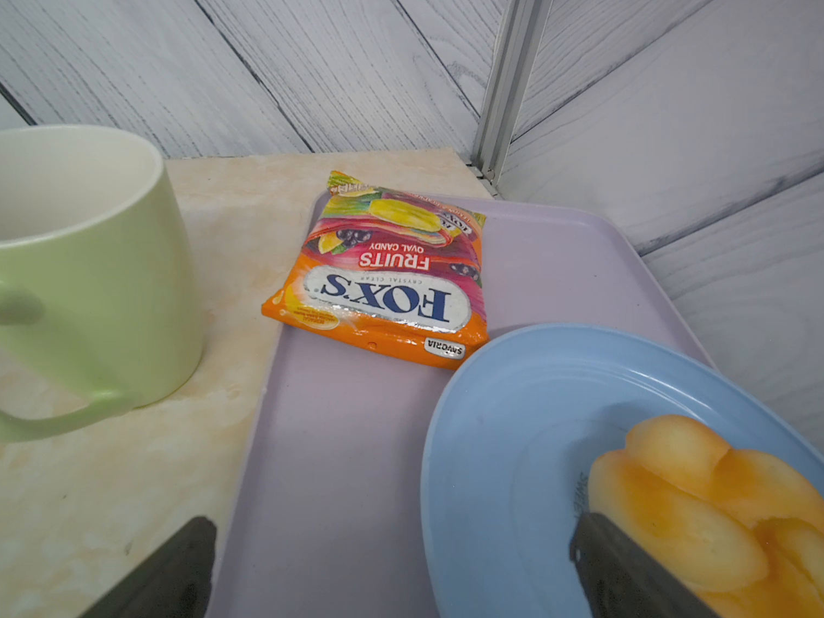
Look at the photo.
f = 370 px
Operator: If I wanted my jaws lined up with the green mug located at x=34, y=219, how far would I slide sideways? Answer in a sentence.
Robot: The TCP must translate sideways to align with the green mug located at x=34, y=219, by 6.2in left.
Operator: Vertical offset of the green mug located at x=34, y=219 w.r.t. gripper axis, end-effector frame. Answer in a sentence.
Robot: The tool-frame vertical offset from the gripper line to the green mug located at x=34, y=219 comes out to 2.0in up.
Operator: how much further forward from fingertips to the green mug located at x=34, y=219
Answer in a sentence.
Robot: Along the gripper's pointing direction, the green mug located at x=34, y=219 lies ahead of the fingertips by 3.7in.
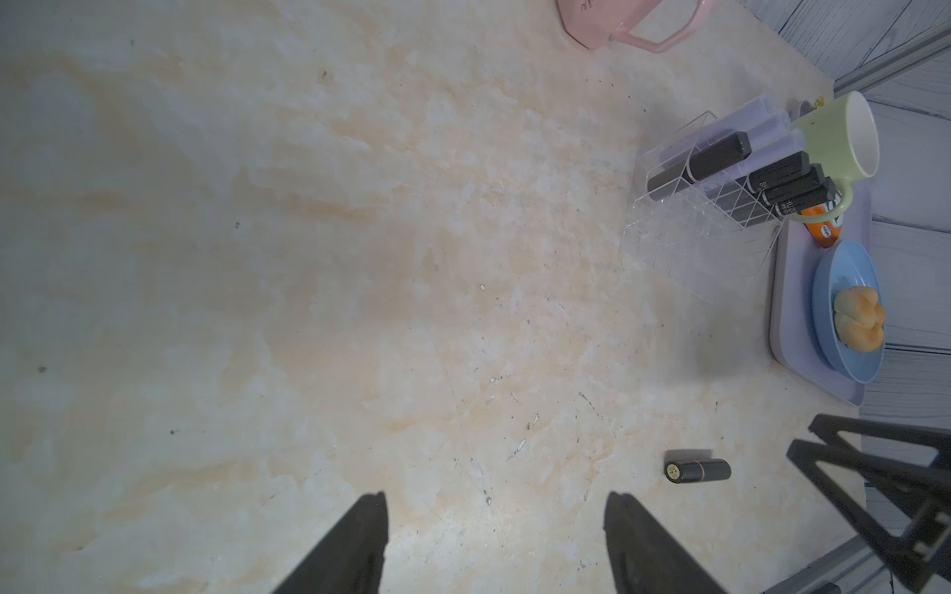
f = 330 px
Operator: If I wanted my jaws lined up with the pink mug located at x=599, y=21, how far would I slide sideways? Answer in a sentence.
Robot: The TCP must translate sideways to align with the pink mug located at x=599, y=21, by 3.7in right.
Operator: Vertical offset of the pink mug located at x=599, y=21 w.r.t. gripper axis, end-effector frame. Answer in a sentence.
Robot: The tool-frame vertical offset from the gripper line to the pink mug located at x=599, y=21 comes out to 6.5in up.
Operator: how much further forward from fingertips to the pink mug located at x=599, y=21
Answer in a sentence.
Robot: Along the gripper's pointing direction, the pink mug located at x=599, y=21 lies ahead of the fingertips by 11.2in.
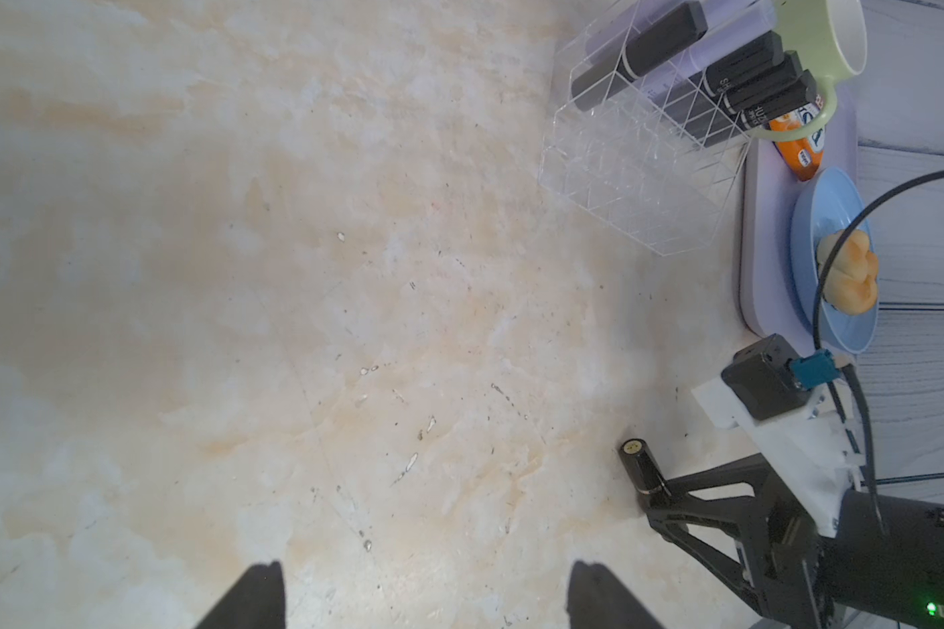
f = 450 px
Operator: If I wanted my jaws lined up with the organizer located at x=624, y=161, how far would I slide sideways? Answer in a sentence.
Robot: The TCP must translate sideways to align with the organizer located at x=624, y=161, by 6.4in right.
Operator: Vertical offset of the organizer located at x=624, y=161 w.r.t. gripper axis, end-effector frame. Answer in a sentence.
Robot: The tool-frame vertical offset from the gripper line to the organizer located at x=624, y=161 comes out to 1.3in up.
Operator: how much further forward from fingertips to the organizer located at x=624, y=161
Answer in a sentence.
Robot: Along the gripper's pointing direction, the organizer located at x=624, y=161 lies ahead of the fingertips by 11.8in.
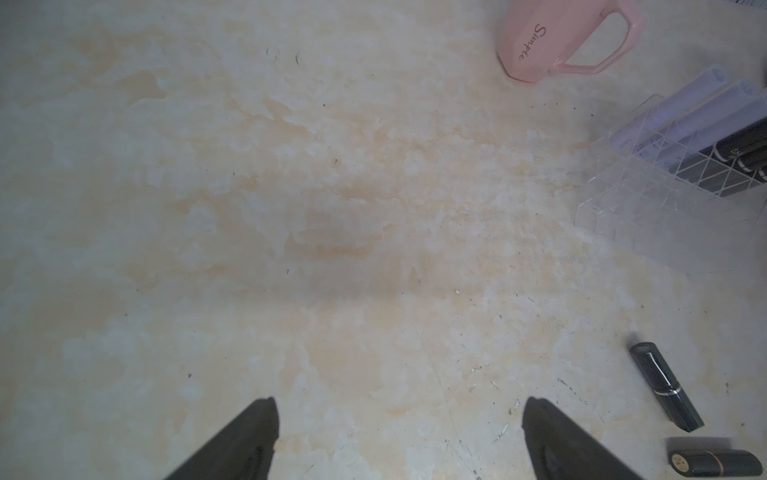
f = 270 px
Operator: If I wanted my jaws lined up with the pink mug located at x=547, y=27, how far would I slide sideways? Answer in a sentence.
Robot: The TCP must translate sideways to align with the pink mug located at x=547, y=27, by 5.4in right.
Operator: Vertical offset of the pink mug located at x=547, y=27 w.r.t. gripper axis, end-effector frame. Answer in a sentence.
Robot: The tool-frame vertical offset from the gripper line to the pink mug located at x=547, y=27 comes out to 5.9in up.
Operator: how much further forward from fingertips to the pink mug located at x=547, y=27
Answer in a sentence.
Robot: Along the gripper's pointing direction, the pink mug located at x=547, y=27 lies ahead of the fingertips by 9.3in.
